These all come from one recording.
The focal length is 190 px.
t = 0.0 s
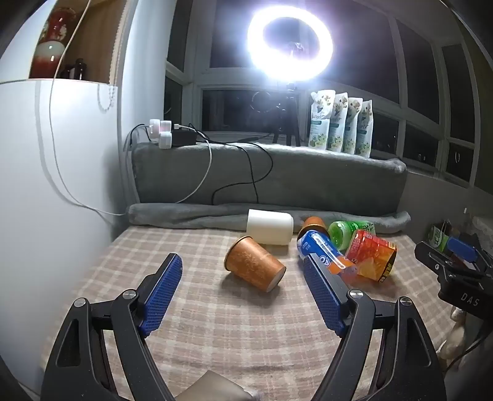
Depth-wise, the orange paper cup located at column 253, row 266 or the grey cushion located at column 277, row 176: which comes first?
It's the orange paper cup.
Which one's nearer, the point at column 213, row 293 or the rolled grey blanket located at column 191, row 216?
The point at column 213, row 293, by the look of it.
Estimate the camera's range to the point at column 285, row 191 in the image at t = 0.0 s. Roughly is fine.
Around 479 millimeters.
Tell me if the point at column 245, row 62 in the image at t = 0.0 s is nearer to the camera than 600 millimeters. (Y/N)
N
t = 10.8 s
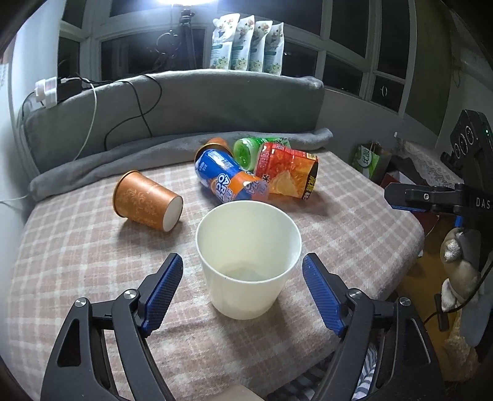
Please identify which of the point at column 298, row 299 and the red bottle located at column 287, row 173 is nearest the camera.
The point at column 298, row 299 is closer to the camera.
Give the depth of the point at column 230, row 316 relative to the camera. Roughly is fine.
Close to 160 millimeters.
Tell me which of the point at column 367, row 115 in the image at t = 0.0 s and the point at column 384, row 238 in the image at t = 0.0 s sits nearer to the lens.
The point at column 384, row 238 in the image at t = 0.0 s is closer to the camera.
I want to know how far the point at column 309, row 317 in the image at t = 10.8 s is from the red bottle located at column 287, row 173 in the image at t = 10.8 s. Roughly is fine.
I get 201 millimeters.
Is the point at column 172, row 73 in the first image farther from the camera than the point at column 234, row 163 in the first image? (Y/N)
Y
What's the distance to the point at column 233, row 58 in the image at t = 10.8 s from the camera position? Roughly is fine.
484 millimeters, roughly.
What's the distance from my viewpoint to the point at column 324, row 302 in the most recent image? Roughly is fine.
Looks like 78 millimeters.
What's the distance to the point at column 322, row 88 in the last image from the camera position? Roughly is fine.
Maybe 455 millimeters.
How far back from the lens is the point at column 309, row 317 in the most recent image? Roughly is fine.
Approximately 167 millimeters.
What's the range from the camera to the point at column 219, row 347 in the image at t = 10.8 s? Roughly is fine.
Looks like 139 millimeters.
